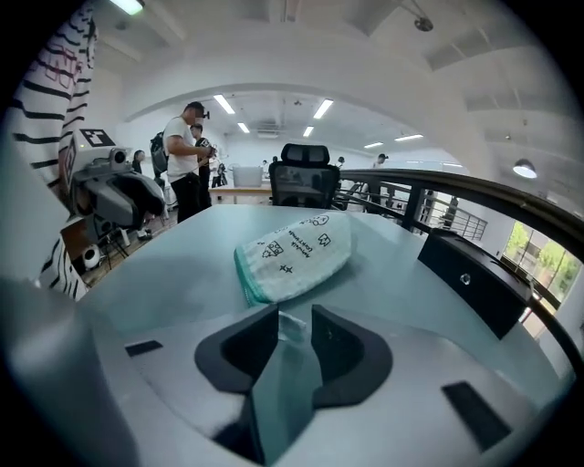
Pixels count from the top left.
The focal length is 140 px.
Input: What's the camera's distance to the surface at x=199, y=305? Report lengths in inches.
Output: 5
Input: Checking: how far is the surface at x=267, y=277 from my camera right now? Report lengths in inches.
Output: 6
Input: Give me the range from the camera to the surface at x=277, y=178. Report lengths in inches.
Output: 40
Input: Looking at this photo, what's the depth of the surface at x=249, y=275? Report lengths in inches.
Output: 7
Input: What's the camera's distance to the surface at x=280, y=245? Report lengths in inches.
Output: 8
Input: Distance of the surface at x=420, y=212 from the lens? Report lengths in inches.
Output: 20
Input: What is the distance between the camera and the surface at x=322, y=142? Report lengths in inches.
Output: 185
